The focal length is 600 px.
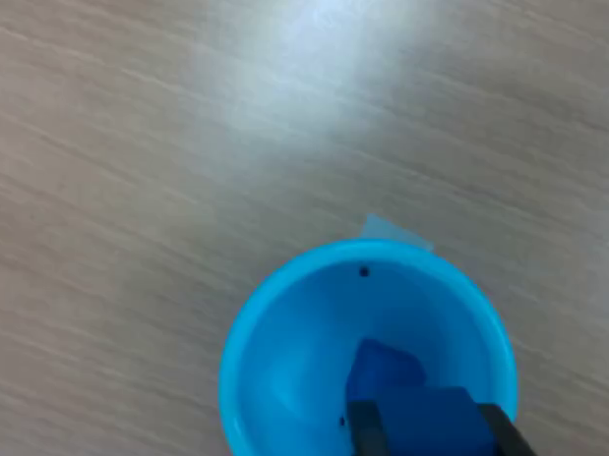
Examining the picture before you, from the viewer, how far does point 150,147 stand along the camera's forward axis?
0.28 metres

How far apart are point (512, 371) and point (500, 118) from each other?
123mm

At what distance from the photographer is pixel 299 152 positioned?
0.28 meters

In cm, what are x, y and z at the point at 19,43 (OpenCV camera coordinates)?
(-13.1, -8.5, 27.9)

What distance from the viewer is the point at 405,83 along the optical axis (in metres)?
0.28

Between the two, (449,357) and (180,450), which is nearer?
(449,357)

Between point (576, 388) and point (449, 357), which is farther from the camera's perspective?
point (576, 388)

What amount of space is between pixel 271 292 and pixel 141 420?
11.7 cm

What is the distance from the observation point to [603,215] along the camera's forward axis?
274 millimetres

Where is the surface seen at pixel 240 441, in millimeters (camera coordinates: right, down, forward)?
(-22, 73, 205)

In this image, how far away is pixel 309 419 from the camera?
0.891 ft

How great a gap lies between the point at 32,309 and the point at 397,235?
172mm

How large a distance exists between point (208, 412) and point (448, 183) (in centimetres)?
15.3

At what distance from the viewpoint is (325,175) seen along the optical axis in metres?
0.28

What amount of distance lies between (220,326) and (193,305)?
1.6 cm

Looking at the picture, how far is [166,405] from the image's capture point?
280 millimetres

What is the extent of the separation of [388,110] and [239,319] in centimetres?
12.5

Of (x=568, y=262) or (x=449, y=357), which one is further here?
(x=568, y=262)

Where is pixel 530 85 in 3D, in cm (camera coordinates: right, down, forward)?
(10.2, -6.4, 27.3)

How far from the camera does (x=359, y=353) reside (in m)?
0.27

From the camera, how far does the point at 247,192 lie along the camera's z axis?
0.28m
